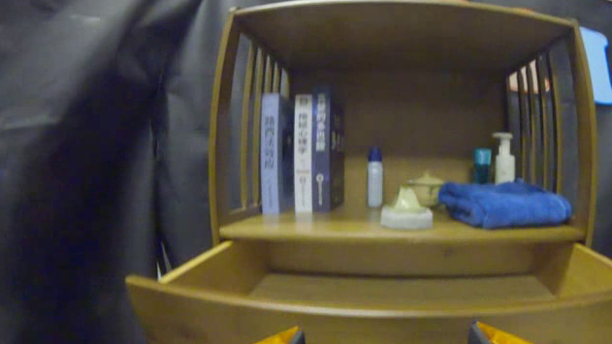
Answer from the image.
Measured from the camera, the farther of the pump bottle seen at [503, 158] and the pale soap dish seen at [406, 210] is the pump bottle.
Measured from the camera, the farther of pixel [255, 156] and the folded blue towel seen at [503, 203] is pixel [255, 156].
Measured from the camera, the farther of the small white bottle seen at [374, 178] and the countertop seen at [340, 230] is the small white bottle.
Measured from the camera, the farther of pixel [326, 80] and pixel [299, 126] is pixel [326, 80].
